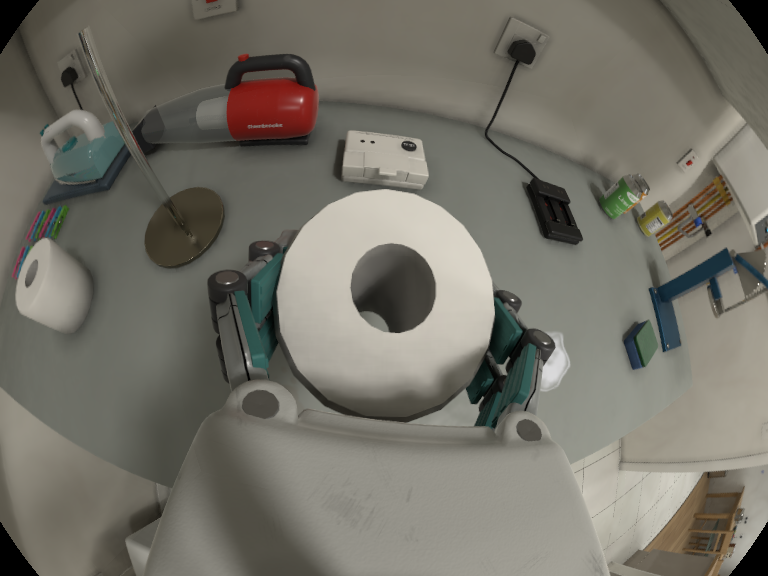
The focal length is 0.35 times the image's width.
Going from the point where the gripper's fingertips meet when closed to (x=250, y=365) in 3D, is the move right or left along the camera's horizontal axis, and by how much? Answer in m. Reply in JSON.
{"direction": "left", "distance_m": 0.032}

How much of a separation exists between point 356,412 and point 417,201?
99 mm

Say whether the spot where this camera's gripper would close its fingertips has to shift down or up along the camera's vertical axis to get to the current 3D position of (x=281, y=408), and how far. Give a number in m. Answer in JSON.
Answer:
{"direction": "down", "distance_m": 0.020}

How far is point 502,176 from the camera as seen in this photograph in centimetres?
44.0

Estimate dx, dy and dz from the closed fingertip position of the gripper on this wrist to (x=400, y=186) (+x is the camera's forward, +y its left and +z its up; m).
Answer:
(0.224, -0.025, 0.151)

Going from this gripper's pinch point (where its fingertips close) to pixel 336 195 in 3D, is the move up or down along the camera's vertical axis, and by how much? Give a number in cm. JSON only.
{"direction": "up", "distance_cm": 13.1}

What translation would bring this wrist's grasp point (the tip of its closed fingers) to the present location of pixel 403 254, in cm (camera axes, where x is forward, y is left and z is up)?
(-2.5, -1.0, 2.0)

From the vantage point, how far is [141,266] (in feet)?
0.861

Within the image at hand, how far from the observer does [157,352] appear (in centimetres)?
23.2

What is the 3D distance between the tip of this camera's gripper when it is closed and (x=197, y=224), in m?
0.297

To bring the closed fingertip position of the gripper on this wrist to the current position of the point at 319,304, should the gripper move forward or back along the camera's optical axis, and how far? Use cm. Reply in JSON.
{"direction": "back", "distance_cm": 4.8}

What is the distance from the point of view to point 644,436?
99.9 cm

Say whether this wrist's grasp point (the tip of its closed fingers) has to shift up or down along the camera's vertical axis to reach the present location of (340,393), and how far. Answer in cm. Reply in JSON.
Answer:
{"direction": "down", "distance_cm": 3.3}

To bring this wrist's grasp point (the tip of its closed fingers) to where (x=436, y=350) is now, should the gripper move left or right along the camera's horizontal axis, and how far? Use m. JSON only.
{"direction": "right", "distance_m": 0.021}

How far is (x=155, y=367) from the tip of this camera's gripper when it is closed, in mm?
288

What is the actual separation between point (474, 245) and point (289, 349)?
0.311ft

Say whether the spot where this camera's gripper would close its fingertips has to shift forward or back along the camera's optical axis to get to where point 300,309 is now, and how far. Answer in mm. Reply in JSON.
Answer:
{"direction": "back", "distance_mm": 50}

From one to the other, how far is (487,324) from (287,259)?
88 millimetres

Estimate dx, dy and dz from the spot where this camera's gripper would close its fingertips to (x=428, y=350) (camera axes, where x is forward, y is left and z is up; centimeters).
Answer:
(-4.7, -1.8, -2.0)

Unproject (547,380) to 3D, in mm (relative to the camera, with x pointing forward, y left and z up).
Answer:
(304, -220, -124)
